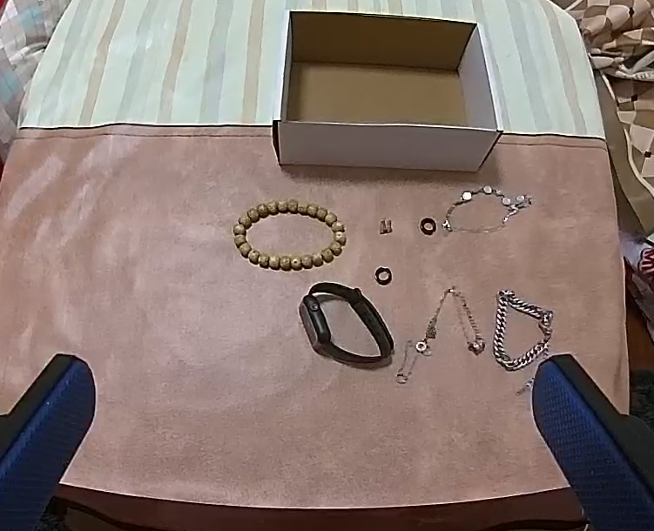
Which sits closer to the camera, the spot at pixel 5,430 or the spot at pixel 409,309, in this frame?
The spot at pixel 5,430
In three-dimensional space, how far apart are the spot at pixel 409,309 and the spot at pixel 99,419? Measure in inches. Round it.
10 in
Tell me how far into the scene the spot at pixel 495,45 sits, measured from the camera. Measure in inches. Round it.
20 in
How long would a straight line from the spot at pixel 156,282 to the spot at pixel 301,261 be? Measure in inches. Round it.
5 in
